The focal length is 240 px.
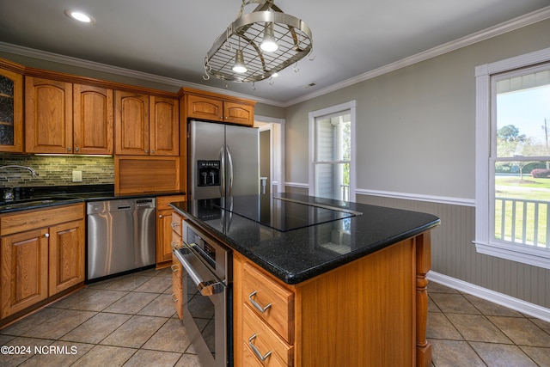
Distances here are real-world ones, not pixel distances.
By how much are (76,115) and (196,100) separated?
1.28m

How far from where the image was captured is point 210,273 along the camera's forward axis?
112 cm

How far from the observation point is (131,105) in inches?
113

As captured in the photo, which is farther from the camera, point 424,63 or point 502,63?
point 424,63

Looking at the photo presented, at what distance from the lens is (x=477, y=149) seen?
2283mm

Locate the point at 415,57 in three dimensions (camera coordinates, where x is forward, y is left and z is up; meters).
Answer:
(2.70, -1.59, 1.43)

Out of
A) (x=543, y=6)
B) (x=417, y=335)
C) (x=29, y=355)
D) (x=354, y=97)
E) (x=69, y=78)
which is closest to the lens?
(x=417, y=335)

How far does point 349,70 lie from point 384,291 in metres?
2.92

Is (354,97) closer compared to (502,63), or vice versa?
(502,63)

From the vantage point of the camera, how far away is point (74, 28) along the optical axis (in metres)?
2.15

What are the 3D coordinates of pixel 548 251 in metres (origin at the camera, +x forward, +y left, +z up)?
(1.97, -2.25, -0.56)

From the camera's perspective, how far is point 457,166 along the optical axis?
7.98 feet

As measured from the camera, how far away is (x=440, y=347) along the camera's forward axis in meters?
1.63

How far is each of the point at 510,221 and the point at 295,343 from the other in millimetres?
2687

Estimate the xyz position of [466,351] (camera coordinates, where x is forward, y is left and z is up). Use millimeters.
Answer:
(1600, -1281, -1122)

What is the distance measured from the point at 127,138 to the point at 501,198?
4043mm

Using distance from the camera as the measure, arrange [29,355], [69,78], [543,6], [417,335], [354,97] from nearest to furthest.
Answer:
[417,335], [29,355], [543,6], [69,78], [354,97]

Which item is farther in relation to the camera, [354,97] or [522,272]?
[354,97]

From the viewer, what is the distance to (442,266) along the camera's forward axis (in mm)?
2570

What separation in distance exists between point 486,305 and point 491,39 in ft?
7.97

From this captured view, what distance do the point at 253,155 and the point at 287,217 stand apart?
7.53ft

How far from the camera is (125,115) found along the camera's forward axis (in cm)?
286

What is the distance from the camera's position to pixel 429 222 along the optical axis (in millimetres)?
1207
